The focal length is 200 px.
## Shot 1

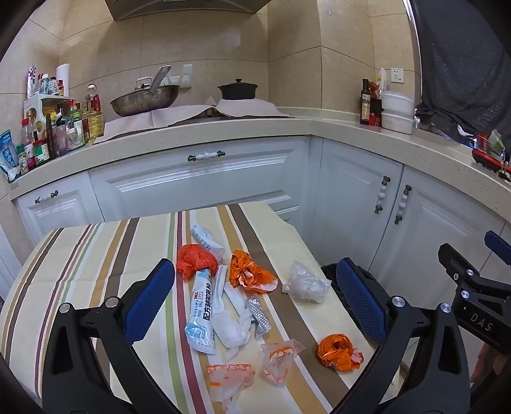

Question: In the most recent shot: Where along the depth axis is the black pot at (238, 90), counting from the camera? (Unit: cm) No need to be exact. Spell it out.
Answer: Seventy-six centimetres

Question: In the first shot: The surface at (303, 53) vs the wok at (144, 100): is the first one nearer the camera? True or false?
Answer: False

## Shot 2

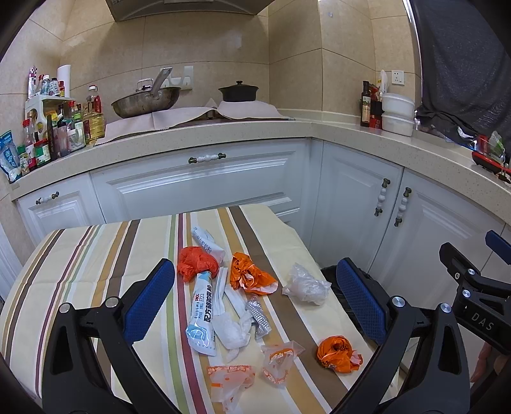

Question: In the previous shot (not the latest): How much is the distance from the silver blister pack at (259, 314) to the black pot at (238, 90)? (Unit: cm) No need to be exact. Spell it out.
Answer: Eighty-four centimetres

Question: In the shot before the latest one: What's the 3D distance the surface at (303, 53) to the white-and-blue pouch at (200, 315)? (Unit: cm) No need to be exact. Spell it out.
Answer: One hundred eight centimetres

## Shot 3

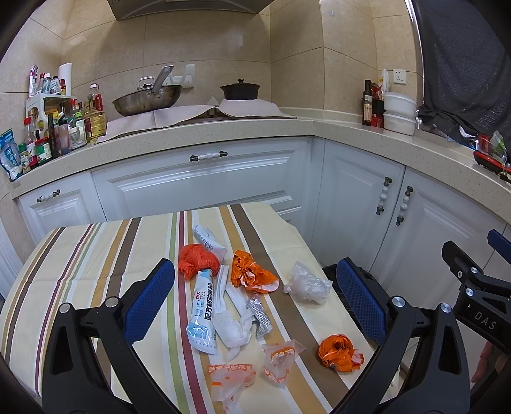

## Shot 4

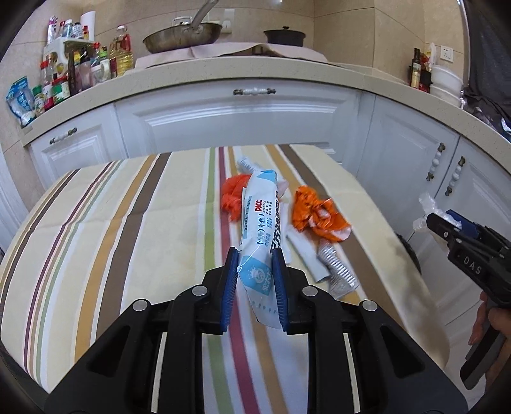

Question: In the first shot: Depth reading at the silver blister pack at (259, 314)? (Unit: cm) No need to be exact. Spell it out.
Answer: Twenty-two centimetres

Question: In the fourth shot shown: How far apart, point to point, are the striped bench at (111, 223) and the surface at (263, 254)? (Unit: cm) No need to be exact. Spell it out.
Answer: Twenty-six centimetres

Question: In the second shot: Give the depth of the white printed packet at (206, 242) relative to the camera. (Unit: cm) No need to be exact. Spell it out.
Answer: Thirty-six centimetres

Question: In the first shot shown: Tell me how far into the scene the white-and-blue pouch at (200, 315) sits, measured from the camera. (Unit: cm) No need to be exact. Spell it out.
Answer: Twenty-two centimetres

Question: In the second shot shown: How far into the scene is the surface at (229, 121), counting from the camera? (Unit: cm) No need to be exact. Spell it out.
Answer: Fifty-eight centimetres

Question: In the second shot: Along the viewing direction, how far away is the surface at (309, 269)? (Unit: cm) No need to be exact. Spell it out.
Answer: Thirty-three centimetres

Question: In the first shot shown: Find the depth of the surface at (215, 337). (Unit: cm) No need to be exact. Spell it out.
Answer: Twenty-one centimetres

